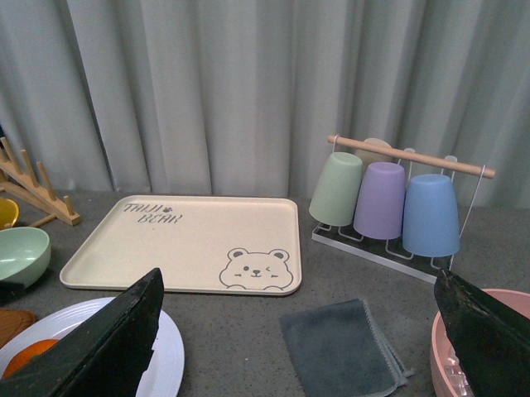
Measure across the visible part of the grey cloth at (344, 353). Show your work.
Real size ~ 12.1 cm
Edge pixels: (293, 365), (388, 343)
Apparent size = sqrt((388 - 293)**2 + (365 - 343)**2) = 98 px
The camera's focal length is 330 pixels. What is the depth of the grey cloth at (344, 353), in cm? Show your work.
Depth = focal length * real size / apparent size = 330 * 12.1 / 98 = 40.7 cm
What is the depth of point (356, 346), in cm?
39.9
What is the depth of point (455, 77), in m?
0.602
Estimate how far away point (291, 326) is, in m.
0.427
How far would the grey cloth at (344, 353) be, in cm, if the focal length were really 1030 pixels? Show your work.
Depth = focal length * real size / apparent size = 1030 * 12.1 / 98 = 127.2 cm
